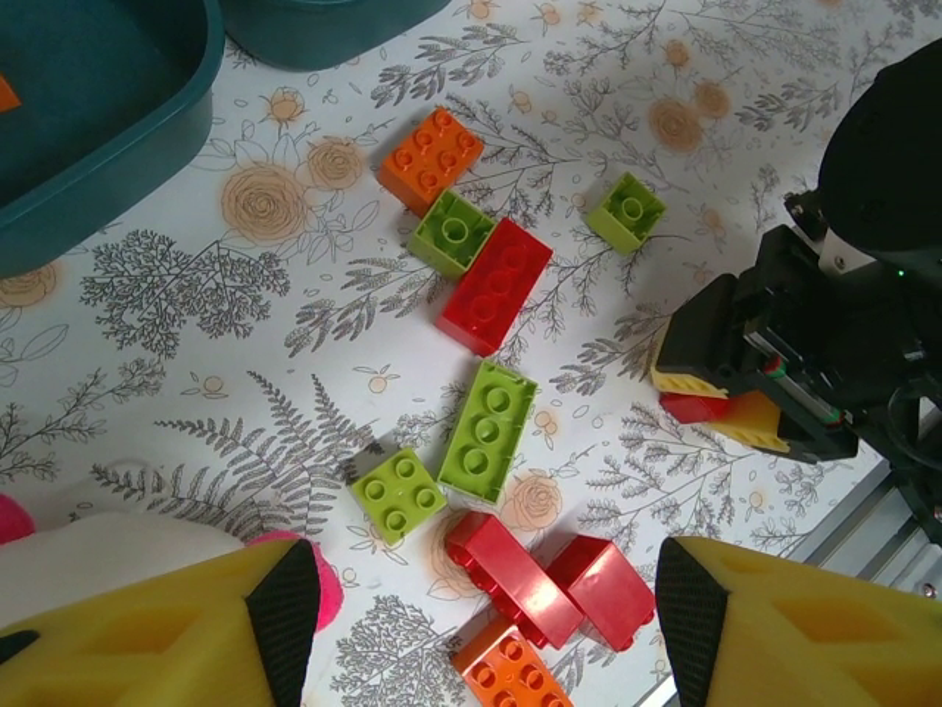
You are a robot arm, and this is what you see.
To pick up the orange lego at (x=430, y=161), how wide is it across in millimeters? Tell me briefly. -> 31 mm wide.
open gripper how much for the red block at (x=489, y=298) in millimeters? Tell me briefly. -> Around 31 mm, I'd say.
What's the physical length of the orange lego at (x=430, y=161) in millimeters? Tell me briefly. -> Approximately 51 mm.
Distance from the red block at (x=489, y=298) to the teal bin at (x=302, y=36) in millimeters? Tell me briefly. -> About 147 mm, straight-line.
